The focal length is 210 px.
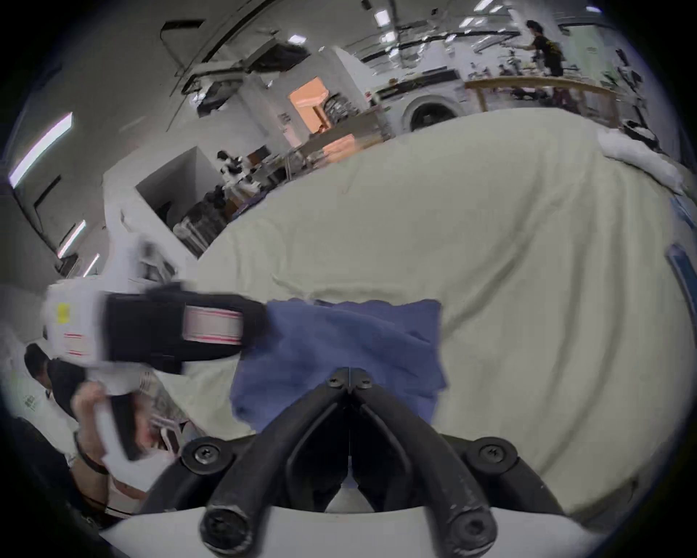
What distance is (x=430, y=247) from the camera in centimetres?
25.4

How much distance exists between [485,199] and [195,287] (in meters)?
0.933

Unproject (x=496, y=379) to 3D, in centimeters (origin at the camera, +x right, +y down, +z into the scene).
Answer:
(12.0, 8.1, 12.6)

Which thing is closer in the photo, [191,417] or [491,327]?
[491,327]

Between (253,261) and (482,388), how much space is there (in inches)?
21.21

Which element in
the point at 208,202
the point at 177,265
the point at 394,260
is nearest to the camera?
the point at 394,260

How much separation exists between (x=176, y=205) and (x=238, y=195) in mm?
2628

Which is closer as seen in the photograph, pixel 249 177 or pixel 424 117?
pixel 424 117

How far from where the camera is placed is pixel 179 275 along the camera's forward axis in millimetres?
3214

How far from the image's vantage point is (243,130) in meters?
4.497

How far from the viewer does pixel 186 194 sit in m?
4.650

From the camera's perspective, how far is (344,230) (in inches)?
15.17

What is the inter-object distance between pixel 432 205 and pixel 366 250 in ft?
0.444

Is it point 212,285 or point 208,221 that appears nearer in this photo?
point 212,285

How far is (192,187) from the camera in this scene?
447.0 cm

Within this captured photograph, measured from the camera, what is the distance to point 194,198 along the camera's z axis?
15.568ft

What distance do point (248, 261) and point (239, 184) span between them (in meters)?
3.871

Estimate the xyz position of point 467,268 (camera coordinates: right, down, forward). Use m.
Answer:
(0.134, -0.012, 0.207)

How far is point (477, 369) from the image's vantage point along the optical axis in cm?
14.1

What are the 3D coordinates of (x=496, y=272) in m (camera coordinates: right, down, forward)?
(0.158, -0.007, 0.184)

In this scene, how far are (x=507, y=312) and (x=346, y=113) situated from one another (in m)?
1.784

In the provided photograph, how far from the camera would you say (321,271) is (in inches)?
13.06

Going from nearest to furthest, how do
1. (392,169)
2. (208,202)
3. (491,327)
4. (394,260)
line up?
(491,327) → (394,260) → (392,169) → (208,202)
